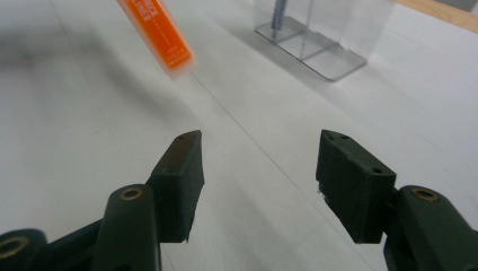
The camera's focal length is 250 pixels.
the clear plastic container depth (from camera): 8.2 inches
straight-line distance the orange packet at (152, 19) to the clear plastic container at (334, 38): 5.7 inches
